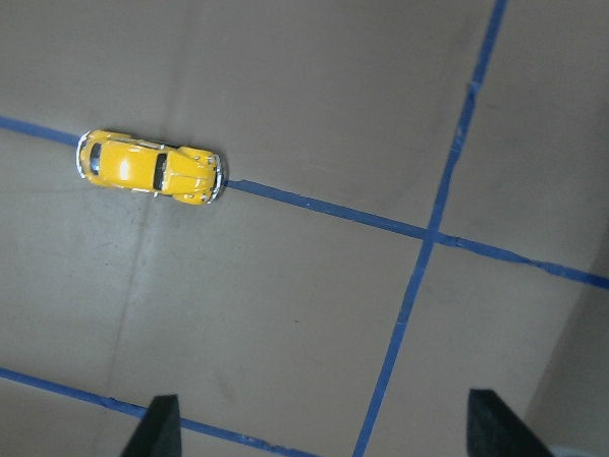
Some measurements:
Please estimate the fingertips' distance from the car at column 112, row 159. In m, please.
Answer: Around 0.298 metres.
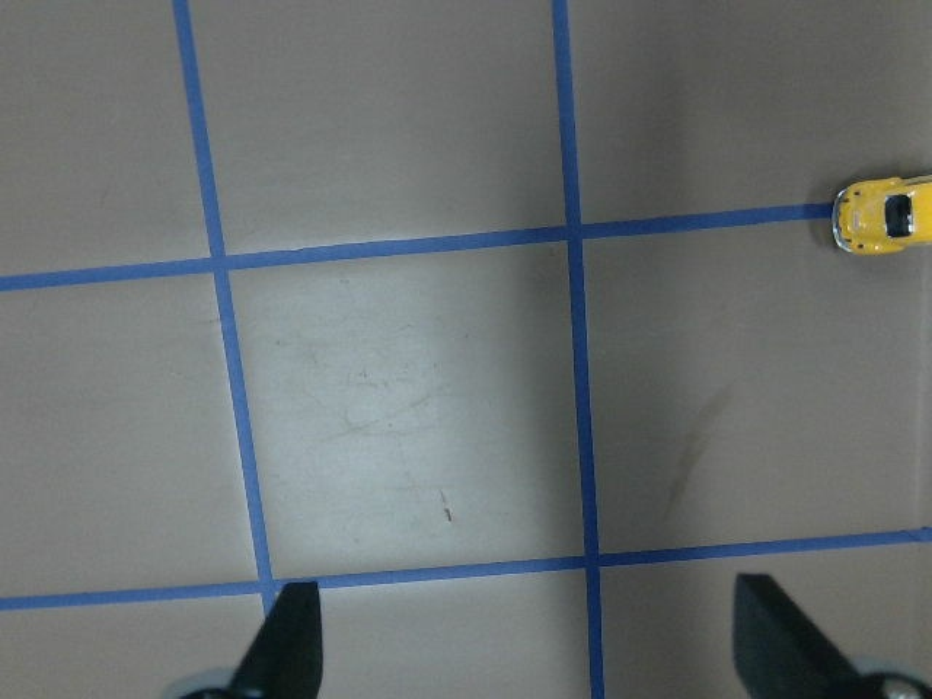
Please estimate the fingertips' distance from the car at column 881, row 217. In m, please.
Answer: Around 0.387 metres.
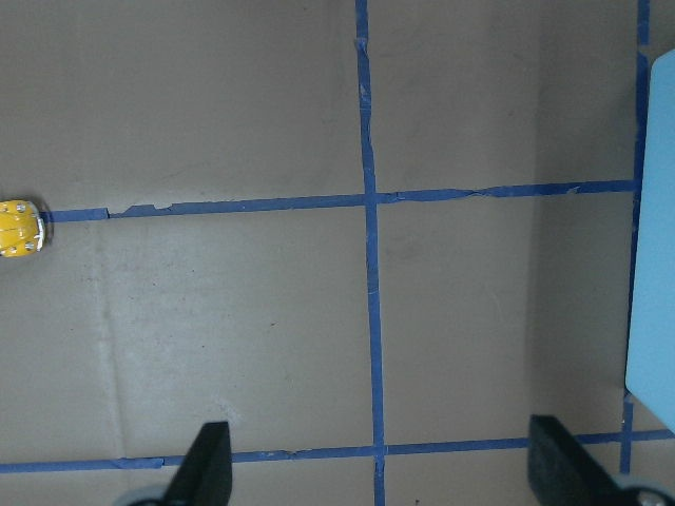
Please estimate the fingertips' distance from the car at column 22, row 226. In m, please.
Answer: Around 0.391 metres.
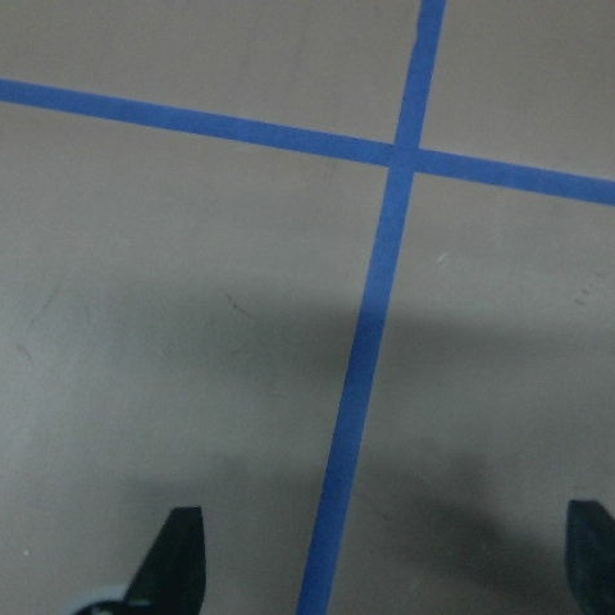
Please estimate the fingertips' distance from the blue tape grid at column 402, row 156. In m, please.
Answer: Around 0.139 metres.
